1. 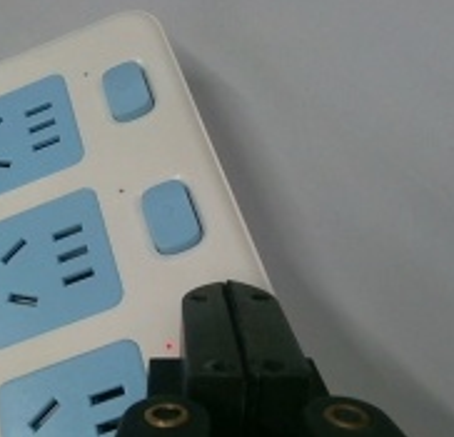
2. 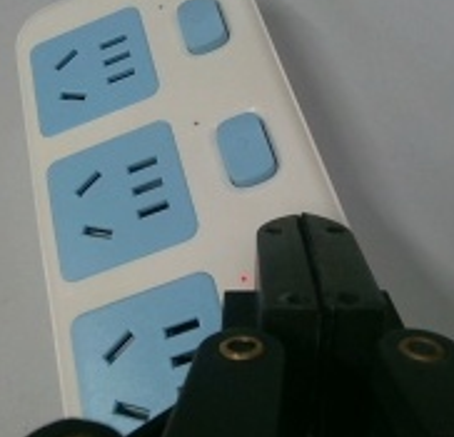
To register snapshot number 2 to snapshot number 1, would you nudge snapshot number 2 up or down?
down
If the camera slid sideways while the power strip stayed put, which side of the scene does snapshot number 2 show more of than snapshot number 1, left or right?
left
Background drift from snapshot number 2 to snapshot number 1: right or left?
left
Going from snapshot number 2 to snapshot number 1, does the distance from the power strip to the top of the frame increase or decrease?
increase
